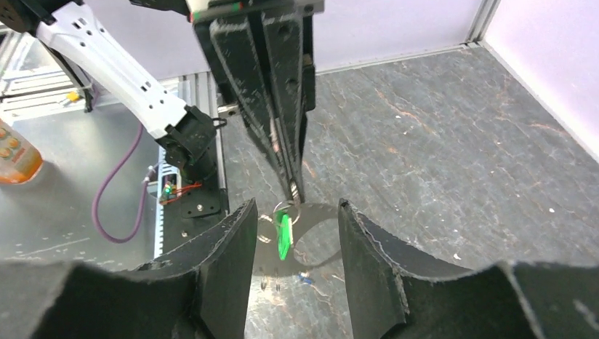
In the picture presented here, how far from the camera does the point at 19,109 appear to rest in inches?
29.09

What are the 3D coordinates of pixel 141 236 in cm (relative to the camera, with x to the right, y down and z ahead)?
(-27.3, 11.5, 54.0)

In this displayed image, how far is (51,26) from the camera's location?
15.07 inches

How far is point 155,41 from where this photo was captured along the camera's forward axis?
2.319 feet

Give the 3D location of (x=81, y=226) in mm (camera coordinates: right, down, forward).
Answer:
(-387, 102, 556)

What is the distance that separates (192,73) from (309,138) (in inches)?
14.46

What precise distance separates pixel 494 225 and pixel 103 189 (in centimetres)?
71.2

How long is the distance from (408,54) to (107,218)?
0.78 metres

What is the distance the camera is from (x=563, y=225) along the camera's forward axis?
1.711ft

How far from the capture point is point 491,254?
19.68 inches

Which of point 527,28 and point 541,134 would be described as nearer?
point 541,134

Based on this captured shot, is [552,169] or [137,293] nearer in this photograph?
[137,293]

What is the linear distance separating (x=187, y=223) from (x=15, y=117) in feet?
1.77

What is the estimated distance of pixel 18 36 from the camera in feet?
3.00

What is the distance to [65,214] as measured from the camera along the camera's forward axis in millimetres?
571

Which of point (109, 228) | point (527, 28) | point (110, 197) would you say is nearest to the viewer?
point (109, 228)

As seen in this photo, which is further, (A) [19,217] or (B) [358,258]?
(A) [19,217]

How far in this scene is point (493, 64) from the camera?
770 millimetres

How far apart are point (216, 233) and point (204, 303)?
34mm

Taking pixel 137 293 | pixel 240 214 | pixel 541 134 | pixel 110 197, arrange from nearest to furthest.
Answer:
pixel 137 293
pixel 240 214
pixel 110 197
pixel 541 134

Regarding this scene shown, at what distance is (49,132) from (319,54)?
26.08 inches

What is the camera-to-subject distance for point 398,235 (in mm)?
524

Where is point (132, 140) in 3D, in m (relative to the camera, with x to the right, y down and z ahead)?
(-0.356, -0.063, 0.669)
